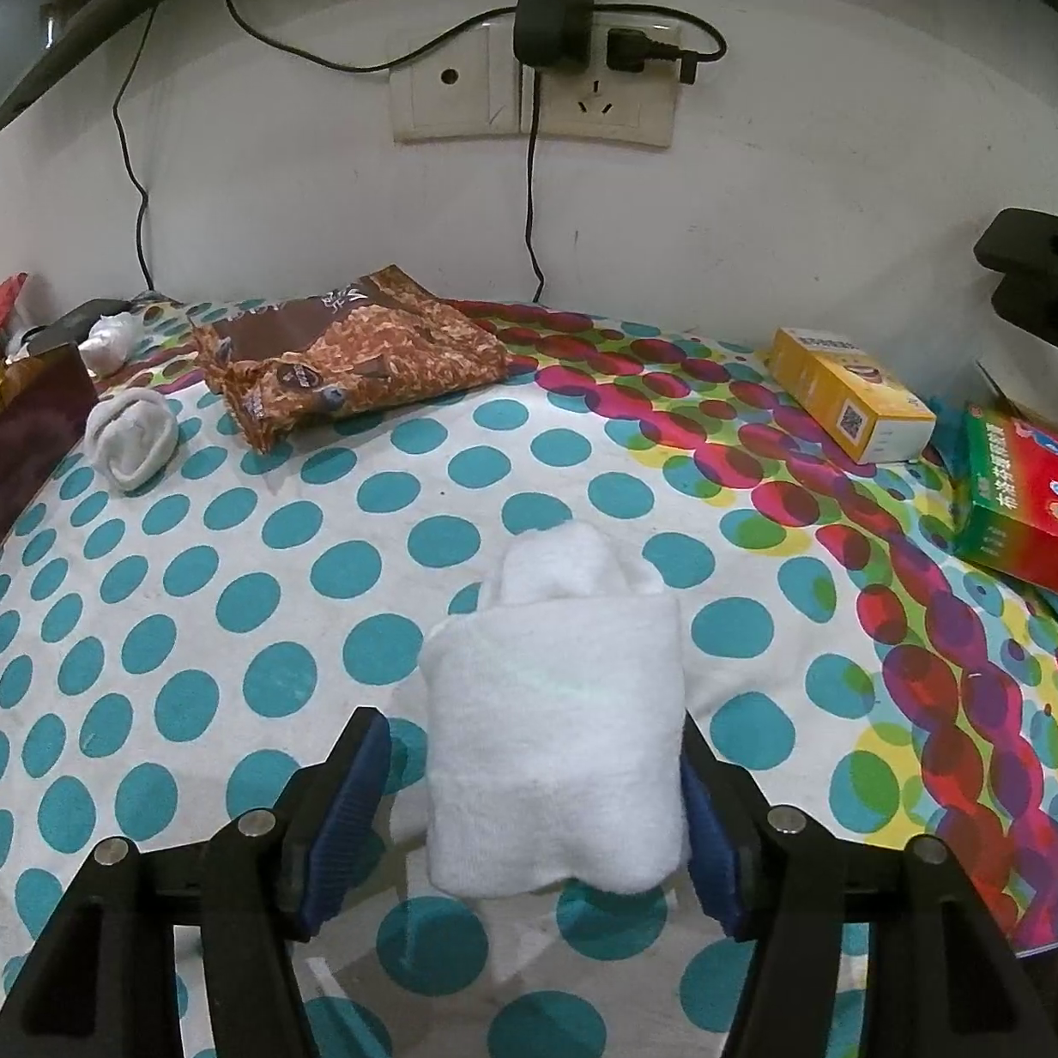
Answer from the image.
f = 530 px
Could the gripper sweep through the whole left half of the photo and hit the part of the yellow carton seen at x=846, y=404?
No

The yellow carton seen at x=846, y=404 would fall on which page of a book spread, right or left, if the image is printed mirrored?
Left

With the gripper at the image centre, which of its sides is less likely to bump the brown snack bag seen at x=356, y=353, left or right?
Right

